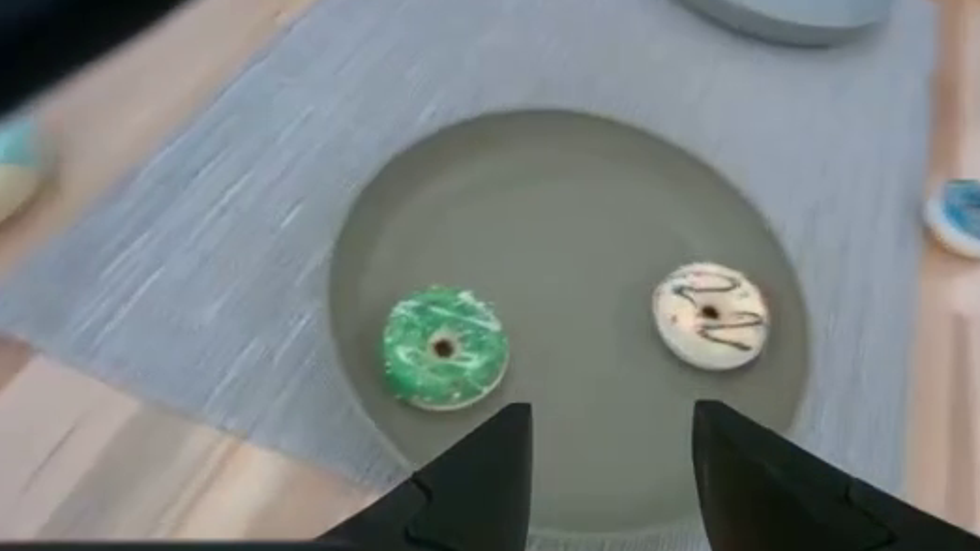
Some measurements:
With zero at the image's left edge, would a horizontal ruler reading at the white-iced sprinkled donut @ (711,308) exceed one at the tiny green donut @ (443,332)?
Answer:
Yes
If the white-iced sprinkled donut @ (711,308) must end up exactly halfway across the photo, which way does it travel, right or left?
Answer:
Left
